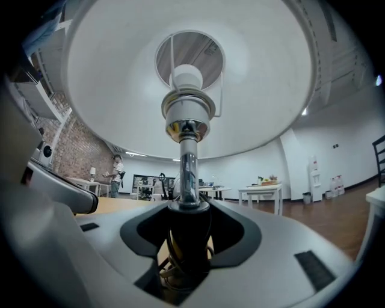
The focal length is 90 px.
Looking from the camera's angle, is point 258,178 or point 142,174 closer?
point 258,178

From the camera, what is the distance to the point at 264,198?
2512 mm

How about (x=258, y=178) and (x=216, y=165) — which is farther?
(x=216, y=165)

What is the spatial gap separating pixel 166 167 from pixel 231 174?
3.275 metres

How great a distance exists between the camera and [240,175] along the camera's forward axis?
348.7cm

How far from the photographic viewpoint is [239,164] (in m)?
3.607

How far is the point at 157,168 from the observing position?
4.600m

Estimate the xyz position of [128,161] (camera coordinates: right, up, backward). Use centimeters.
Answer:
(-326.5, -35.8, -410.6)

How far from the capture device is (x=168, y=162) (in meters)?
4.856

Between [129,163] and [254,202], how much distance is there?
581.8cm

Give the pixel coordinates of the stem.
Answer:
[187,169]

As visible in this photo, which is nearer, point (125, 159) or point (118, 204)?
point (118, 204)

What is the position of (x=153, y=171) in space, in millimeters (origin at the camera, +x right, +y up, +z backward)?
(-2007, -934, -4506)

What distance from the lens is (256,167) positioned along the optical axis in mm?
2958

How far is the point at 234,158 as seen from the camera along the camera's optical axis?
3.825m

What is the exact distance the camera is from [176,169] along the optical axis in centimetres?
497.9

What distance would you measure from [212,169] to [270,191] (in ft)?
12.198

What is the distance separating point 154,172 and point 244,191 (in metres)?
4.216
